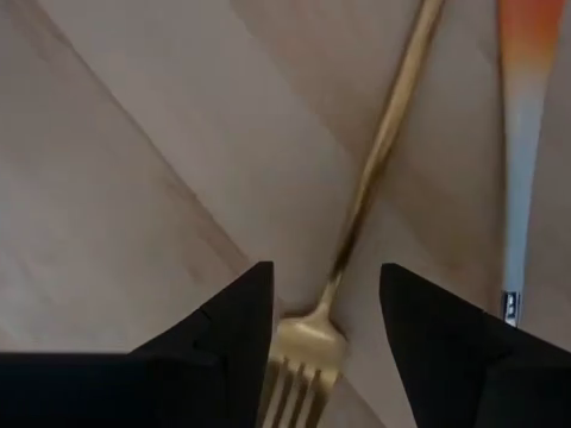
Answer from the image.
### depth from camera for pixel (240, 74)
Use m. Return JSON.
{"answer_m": 0.123}

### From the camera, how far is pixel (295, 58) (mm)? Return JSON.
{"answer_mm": 120}

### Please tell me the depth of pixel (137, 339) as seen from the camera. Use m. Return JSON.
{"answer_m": 0.140}

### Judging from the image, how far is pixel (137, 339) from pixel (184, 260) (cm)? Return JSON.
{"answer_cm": 3.6}

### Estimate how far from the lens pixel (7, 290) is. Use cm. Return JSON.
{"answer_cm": 14.5}

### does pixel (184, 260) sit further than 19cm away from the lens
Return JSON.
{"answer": false}

